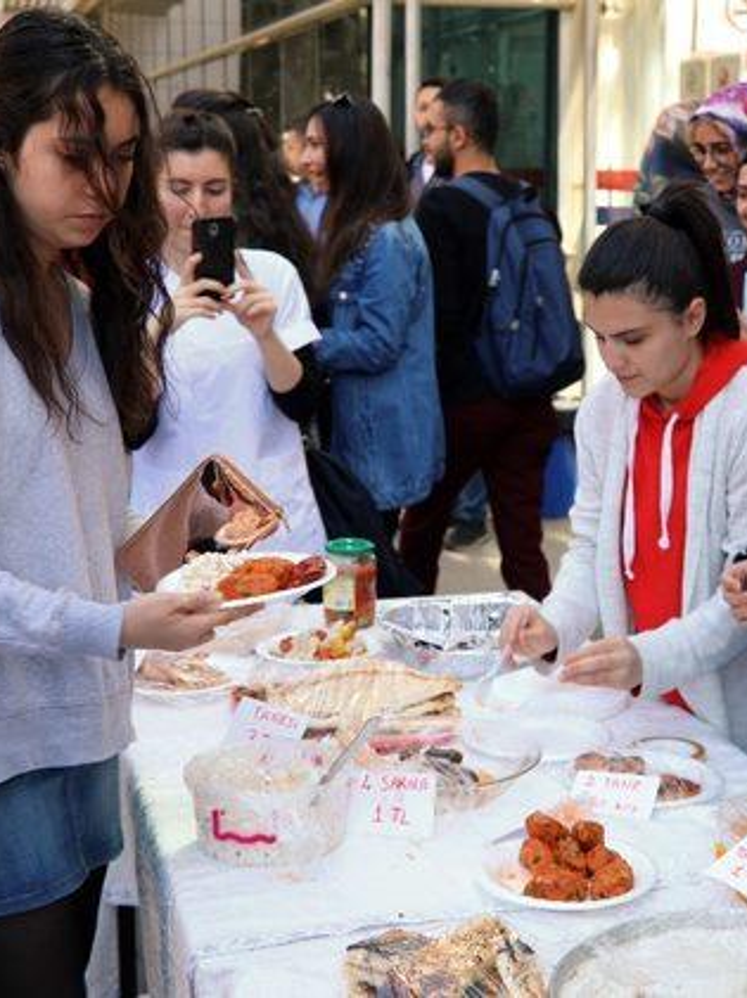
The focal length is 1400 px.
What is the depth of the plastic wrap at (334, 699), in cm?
213.1
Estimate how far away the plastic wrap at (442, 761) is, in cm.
193.3
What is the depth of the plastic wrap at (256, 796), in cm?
169.0
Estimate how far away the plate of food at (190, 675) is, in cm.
235.7
